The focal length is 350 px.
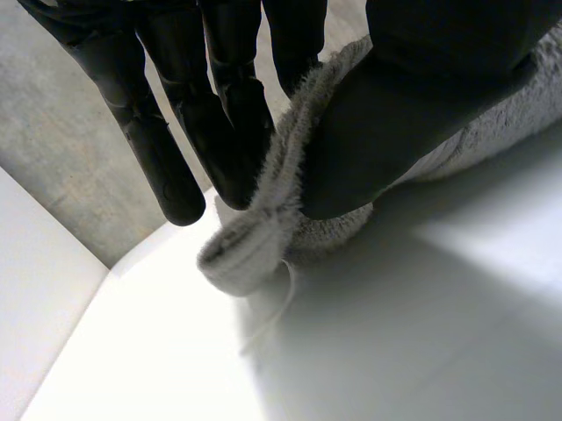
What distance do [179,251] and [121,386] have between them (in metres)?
0.19

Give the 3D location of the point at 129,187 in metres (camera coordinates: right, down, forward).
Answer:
(-0.257, -0.044, 0.579)

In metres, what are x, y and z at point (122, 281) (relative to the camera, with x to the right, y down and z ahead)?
(-0.215, 0.092, 0.463)

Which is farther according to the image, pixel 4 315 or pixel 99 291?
pixel 99 291

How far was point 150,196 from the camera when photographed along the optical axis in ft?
1.94

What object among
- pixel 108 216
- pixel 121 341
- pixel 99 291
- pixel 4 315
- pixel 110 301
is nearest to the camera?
pixel 121 341

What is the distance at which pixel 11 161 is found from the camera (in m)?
0.53

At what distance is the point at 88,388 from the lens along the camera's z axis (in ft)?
0.85

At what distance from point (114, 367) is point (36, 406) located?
0.311 ft

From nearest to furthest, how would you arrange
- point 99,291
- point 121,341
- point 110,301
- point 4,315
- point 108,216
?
point 121,341 → point 4,315 → point 110,301 → point 99,291 → point 108,216

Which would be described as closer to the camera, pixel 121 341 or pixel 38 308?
pixel 121 341

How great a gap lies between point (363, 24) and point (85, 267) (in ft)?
2.01

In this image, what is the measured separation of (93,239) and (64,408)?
38.0cm

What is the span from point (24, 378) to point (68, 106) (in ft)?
1.29

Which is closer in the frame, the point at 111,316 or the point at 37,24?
the point at 111,316

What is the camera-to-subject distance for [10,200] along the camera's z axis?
1.594ft

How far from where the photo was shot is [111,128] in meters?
0.55

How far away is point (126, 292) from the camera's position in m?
0.41

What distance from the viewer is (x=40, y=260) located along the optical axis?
45.3 centimetres

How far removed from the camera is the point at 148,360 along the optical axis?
9.54 inches

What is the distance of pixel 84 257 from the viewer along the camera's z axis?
1.805ft

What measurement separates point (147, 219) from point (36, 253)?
0.582 ft

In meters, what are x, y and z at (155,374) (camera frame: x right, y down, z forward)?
(-0.082, 0.105, 0.223)
